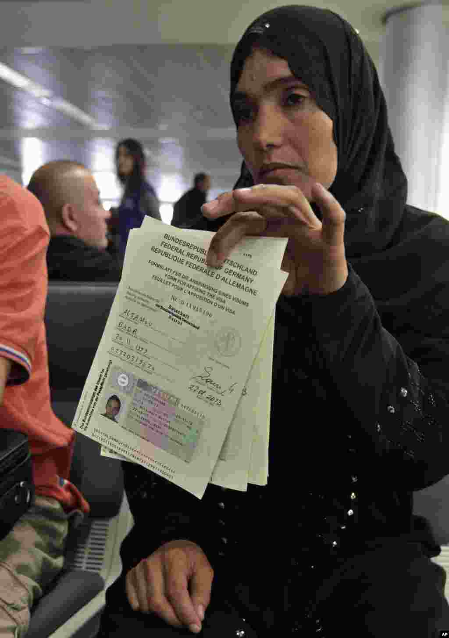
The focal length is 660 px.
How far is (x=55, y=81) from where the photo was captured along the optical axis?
9508mm

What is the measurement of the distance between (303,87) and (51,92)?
10445 millimetres

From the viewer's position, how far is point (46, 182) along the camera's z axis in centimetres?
208

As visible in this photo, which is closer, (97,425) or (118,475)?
(97,425)

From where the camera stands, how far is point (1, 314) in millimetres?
1058

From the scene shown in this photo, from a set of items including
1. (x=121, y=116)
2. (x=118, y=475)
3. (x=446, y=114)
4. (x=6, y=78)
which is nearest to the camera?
(x=118, y=475)

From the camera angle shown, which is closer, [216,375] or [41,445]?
[216,375]

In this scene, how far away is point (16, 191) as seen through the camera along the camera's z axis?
3.82 feet

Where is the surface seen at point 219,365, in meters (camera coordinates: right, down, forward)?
(-0.01, 0.05, 0.72)

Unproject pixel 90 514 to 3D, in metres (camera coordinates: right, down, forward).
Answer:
(-0.29, 0.42, 1.42)

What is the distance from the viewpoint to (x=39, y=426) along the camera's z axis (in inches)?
46.3

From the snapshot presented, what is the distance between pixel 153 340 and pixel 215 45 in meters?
7.25

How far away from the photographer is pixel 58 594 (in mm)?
1102

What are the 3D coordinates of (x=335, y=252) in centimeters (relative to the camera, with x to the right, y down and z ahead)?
(12, -7, 71)

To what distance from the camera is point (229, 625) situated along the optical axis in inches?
32.9

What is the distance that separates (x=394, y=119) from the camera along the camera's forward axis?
4.69m

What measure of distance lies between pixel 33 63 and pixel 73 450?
26.9 feet

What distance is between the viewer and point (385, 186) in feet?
3.34

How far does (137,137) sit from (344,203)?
1290 cm

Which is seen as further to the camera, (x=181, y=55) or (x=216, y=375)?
(x=181, y=55)

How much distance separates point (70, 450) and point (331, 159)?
76 centimetres

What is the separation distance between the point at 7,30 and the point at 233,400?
641cm

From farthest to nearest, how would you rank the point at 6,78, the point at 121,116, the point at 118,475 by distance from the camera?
the point at 121,116 > the point at 6,78 > the point at 118,475
